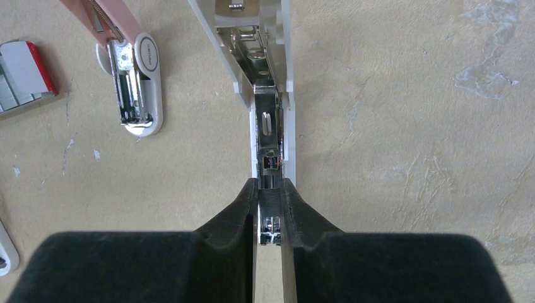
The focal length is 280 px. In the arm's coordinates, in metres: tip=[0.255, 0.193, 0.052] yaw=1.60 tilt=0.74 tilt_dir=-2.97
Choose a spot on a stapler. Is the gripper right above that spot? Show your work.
Stapler: pixel (127, 48)
Going straight down, the gripper lands at: (278, 167)
Offset right in the picture ≈ -0.090 m
Offset up in the picture ≈ 0.077 m
Picture right, in the arm's axes = (cos(yaw), sin(yaw)) = (cos(1.60), sin(1.60)) = (-0.029, 1.000)
Picture up, in the arm's axes = (-sin(yaw), cos(yaw)) = (-1.000, -0.029)
Move = offset right * picture right + offset up * picture up = -0.090 * (-0.029, 1.000) + 0.077 * (-1.000, -0.029) = (-0.074, -0.092) m
New position = tip + move = (0.255, 0.193) + (-0.074, -0.092) = (0.181, 0.101) m
Distance to move = sqrt((-0.074)^2 + (-0.092)^2) = 0.118 m
Lined up (within 0.02 m)? 0.118 >= 0.02, so no
